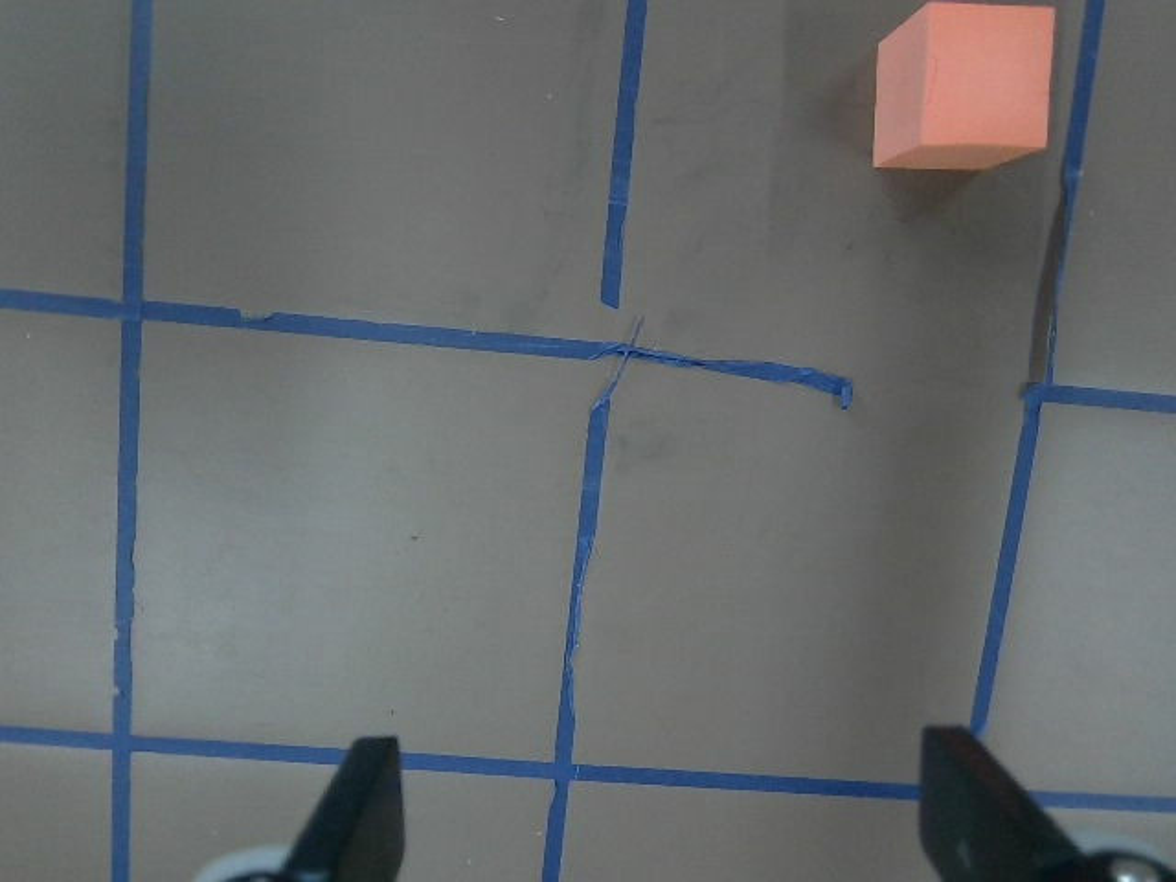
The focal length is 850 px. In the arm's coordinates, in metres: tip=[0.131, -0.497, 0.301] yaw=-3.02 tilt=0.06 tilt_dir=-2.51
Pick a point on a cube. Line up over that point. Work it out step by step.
Cube: pixel (965, 68)
Spot straight below the gripper: (587, 501)
Offset right in the image: about 0.173 m
Offset up in the image: about 0.202 m
Image right, in the arm's axes = (cos(yaw), sin(yaw)) = (cos(-3.02), sin(-3.02)) = (-0.993, -0.121)
Image up, in the arm's axes = (-sin(yaw), cos(yaw)) = (0.121, -0.993)
Move = offset right * image right + offset up * image up = 0.173 * (-0.993, -0.121) + 0.202 * (0.121, -0.993) = (-0.147, -0.222) m
Target = tip + move = (0.131, -0.497) + (-0.147, -0.222) = (-0.016, -0.719) m
Length of the move = sqrt((-0.147)^2 + (-0.222)^2) = 0.266 m
Lined up before moving (within 0.02 m)? 0.266 >= 0.02, so no
